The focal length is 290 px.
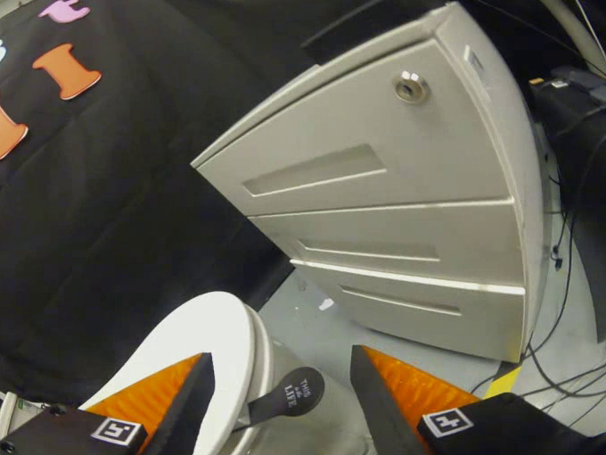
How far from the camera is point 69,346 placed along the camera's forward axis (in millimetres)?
761

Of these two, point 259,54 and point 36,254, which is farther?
point 259,54

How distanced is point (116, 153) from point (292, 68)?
0.809 meters

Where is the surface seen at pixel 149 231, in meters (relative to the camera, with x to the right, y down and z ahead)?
(-0.525, 0.011, 0.904)

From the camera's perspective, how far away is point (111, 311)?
854 millimetres

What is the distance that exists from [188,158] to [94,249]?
19.27 inches

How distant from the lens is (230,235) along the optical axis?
3.619 feet

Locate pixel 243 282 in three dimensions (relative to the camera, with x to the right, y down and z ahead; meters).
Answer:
(-0.246, 0.263, 1.183)

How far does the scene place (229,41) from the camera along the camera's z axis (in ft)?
3.099

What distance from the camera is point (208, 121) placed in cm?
97.3

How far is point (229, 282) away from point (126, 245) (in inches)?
17.81

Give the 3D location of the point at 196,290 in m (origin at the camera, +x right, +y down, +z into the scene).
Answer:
(-0.412, 0.279, 1.057)

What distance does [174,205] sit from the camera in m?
0.945

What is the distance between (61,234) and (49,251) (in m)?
0.082

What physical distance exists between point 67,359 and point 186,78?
1342 millimetres

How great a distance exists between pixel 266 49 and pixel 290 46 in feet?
0.382

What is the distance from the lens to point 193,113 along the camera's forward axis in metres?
0.932

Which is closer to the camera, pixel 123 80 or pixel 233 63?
pixel 123 80

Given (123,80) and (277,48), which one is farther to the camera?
(277,48)

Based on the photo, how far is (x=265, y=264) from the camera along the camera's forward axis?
4.038ft

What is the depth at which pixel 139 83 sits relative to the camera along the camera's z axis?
784 mm
